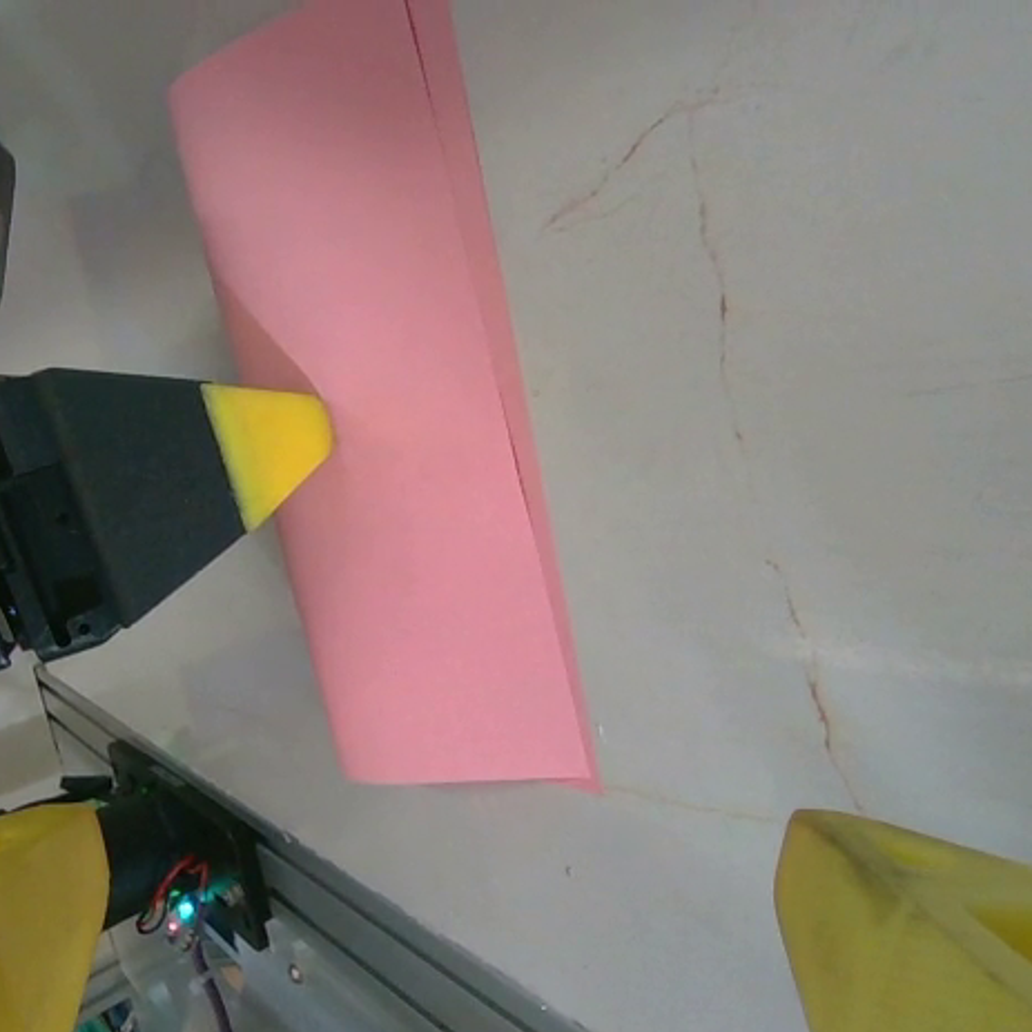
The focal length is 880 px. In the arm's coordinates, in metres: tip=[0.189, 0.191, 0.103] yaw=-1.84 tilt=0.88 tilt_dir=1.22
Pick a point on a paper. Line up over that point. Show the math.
Paper: pixel (328, 150)
Going straight down, the gripper lands at: (867, 598)
Gap right in the picture ≈ -0.155 m
Gap up in the picture ≈ 0.071 m
Picture right, in the arm's axes = (cos(yaw), sin(yaw)) = (cos(-1.84), sin(-1.84)) = (-0.266, -0.964)
Picture up, in the arm's axes = (-sin(yaw), cos(yaw)) = (0.964, -0.266)
Move = gap right * picture right + gap up * picture up = -0.155 * (-0.266, -0.964) + 0.071 * (0.964, -0.266) = (0.110, 0.131) m
Goal = tip + move = (0.189, 0.191) + (0.110, 0.131) = (0.299, 0.322) m
Distance to move = sqrt(0.110^2 + 0.131^2) = 0.171 m
Lined up before moving (within 0.02 m)? 0.171 >= 0.02, so no
